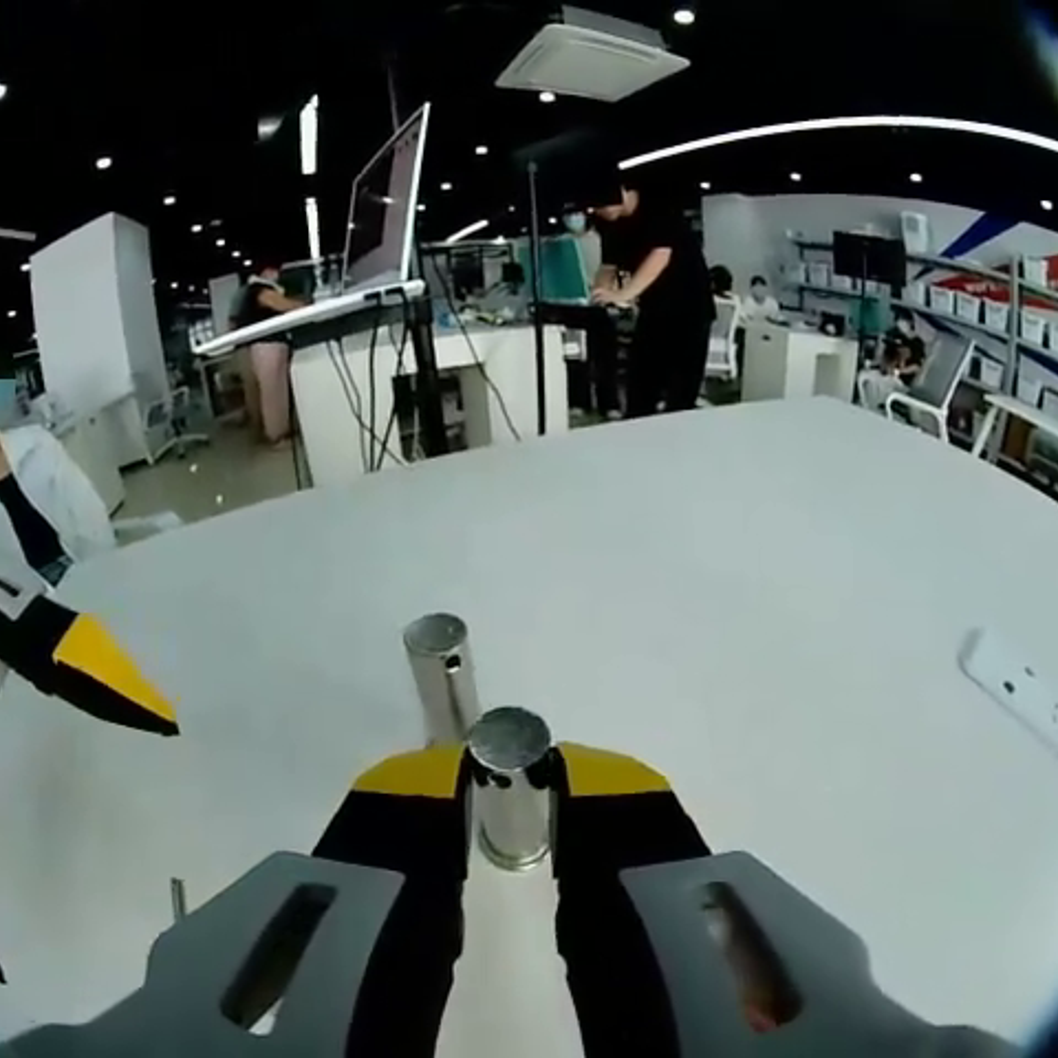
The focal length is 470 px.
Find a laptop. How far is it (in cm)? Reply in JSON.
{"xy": [378, 265], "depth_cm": 53.0}
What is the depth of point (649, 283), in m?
1.608
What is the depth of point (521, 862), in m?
0.125
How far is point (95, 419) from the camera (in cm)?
253.1
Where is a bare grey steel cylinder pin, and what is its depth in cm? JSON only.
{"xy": [437, 640], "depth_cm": 13.7}
